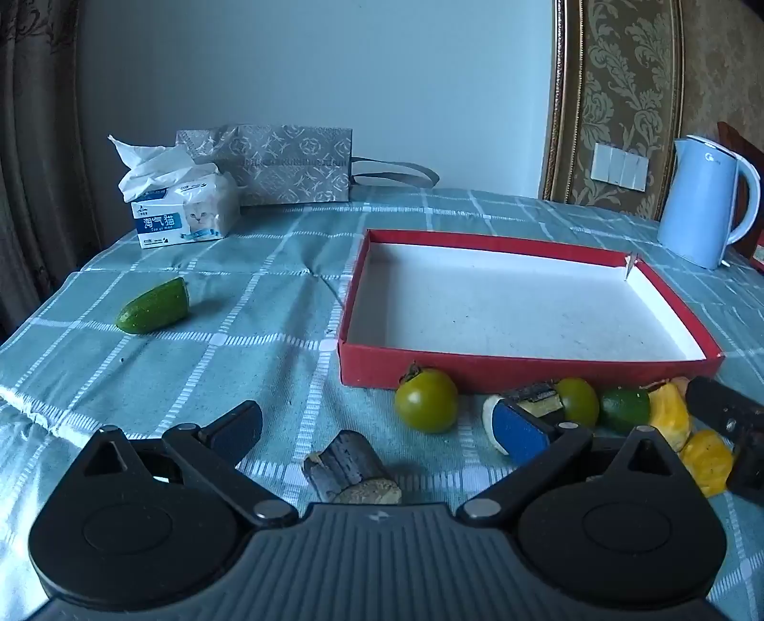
Suppose the red box located at (505, 313) moved straight down the image without any sideways drift. Would it end up in the left half of the frame? -> no
To push the red box located at (505, 313) aside, should the gripper travel along the left or right part of the frame? -> right
